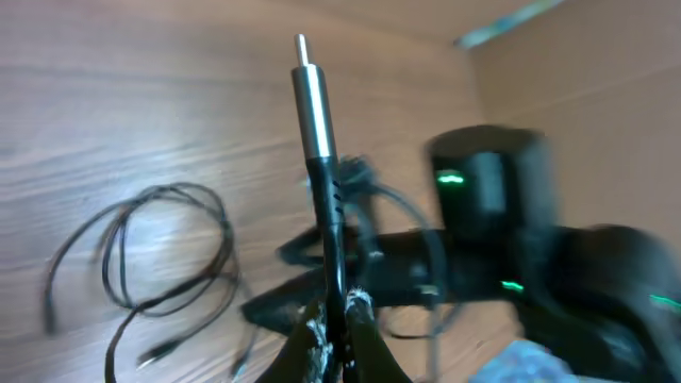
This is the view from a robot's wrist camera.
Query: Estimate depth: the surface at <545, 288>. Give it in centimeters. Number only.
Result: 20.0
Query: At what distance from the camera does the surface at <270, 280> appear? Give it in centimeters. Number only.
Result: 51.4
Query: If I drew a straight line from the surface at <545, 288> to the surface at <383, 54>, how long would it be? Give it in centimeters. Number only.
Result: 64.7
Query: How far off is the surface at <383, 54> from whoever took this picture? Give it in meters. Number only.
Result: 0.742
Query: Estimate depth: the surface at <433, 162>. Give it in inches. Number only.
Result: 8.7
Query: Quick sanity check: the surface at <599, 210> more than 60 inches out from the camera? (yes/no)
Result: no
